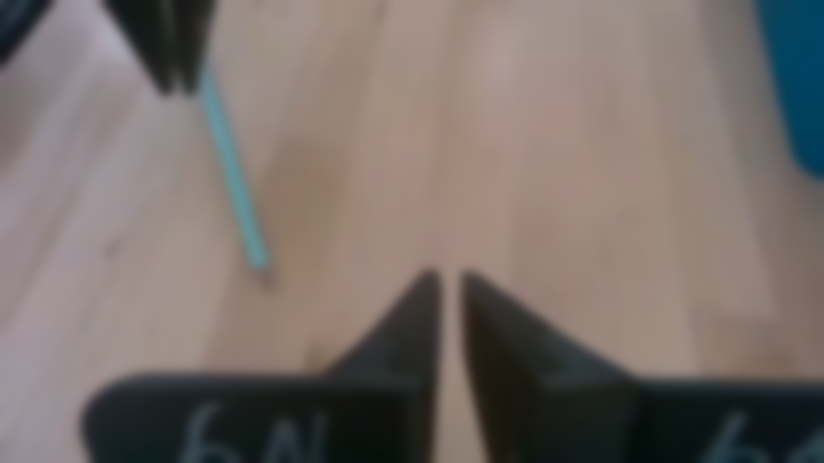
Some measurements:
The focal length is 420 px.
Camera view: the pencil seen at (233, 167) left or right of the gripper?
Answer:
Left
